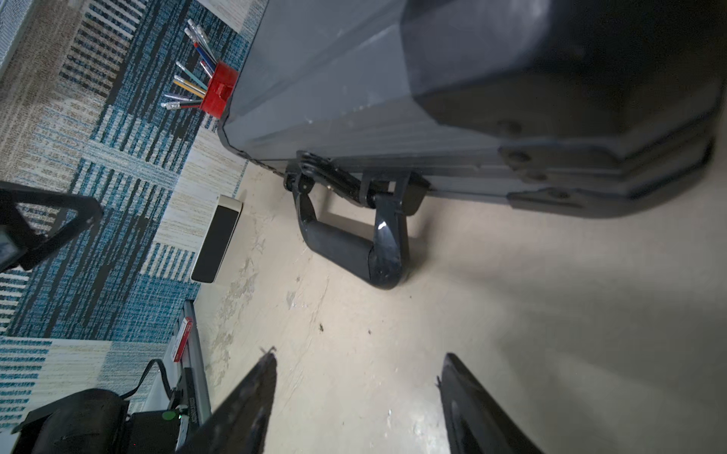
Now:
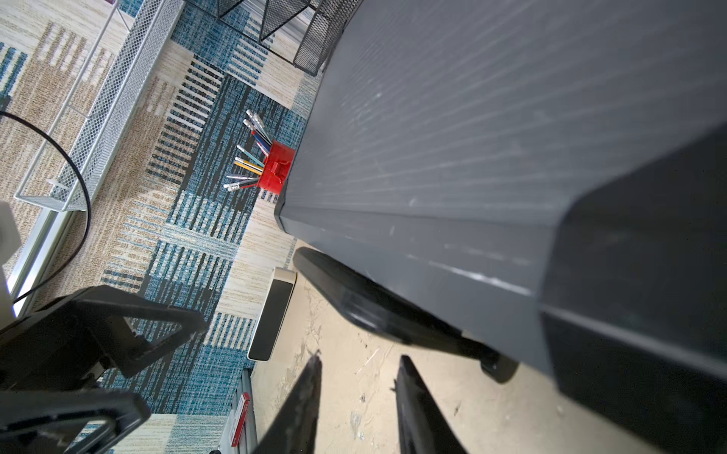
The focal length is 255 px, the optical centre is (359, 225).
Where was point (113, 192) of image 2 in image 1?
[16, 93]
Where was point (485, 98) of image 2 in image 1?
out of view
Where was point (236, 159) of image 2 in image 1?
[176, 78]
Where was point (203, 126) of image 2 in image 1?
[134, 33]
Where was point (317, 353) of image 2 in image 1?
[260, 261]
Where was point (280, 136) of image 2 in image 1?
[227, 61]
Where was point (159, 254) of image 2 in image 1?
[83, 174]
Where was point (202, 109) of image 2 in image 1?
[132, 11]
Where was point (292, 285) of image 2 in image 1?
[238, 213]
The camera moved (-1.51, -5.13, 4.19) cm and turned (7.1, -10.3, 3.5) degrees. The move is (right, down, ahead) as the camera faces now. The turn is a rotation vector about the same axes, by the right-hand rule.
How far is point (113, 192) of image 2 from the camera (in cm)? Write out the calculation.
In image 1: (16, 93)
Lens distortion: small, but non-square pixels can throw off triangulation
Depth by eye ≈ 48.1 cm
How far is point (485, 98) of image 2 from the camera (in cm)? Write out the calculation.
In image 1: out of view, so can't triangulate
Depth by eye ≈ 6.0 cm
